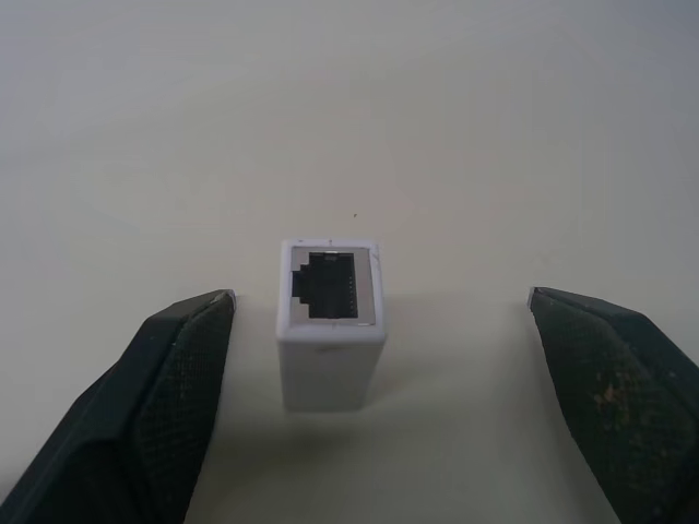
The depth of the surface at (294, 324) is 0.070 metres.
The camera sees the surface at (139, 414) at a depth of 0.059 metres.
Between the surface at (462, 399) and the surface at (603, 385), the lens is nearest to the surface at (603, 385).
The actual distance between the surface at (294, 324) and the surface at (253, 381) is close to 0.032 metres.
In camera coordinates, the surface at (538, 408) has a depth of 0.095 metres.
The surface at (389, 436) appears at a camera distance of 0.089 metres.
